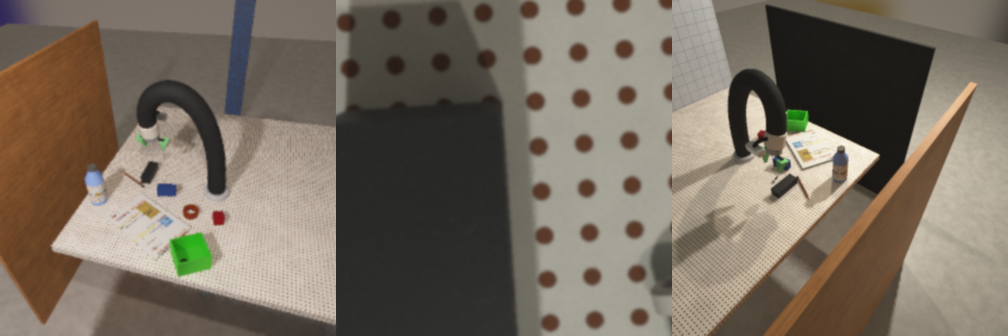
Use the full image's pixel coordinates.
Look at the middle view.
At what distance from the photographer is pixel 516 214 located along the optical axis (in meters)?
0.219

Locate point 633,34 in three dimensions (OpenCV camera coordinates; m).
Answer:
(0.031, -0.032, 0.212)

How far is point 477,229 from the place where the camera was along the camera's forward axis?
187 mm

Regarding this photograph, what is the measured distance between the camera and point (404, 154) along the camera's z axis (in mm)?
185

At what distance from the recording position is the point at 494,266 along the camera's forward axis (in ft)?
0.618

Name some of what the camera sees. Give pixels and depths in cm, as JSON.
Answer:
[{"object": "block", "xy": [424, 295], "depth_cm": 18.9}]

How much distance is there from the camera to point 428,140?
7.26 inches

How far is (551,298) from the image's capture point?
22.3 centimetres

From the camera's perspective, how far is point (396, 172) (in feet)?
0.608

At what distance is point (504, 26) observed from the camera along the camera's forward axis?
21.2cm
